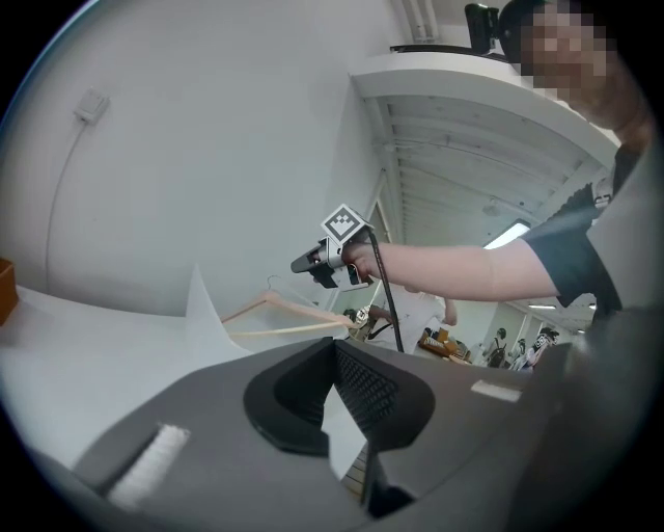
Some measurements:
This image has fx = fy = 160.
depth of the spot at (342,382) 3.6 inches
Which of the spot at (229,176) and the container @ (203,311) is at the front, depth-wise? the container @ (203,311)
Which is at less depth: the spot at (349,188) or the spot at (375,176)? the spot at (349,188)
